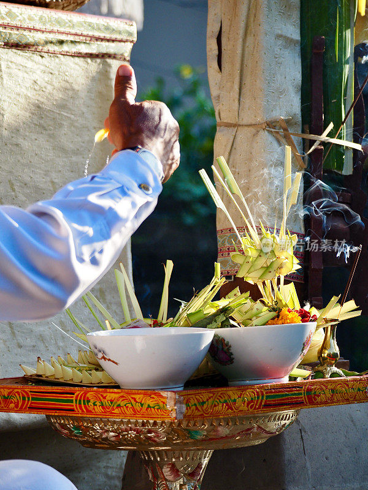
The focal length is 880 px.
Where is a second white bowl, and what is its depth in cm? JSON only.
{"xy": [151, 355], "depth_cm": 135.7}
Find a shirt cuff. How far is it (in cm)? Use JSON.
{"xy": [146, 158], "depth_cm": 118.7}
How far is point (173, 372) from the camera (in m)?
1.38
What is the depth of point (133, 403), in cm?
134.0
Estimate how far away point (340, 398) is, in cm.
145.2
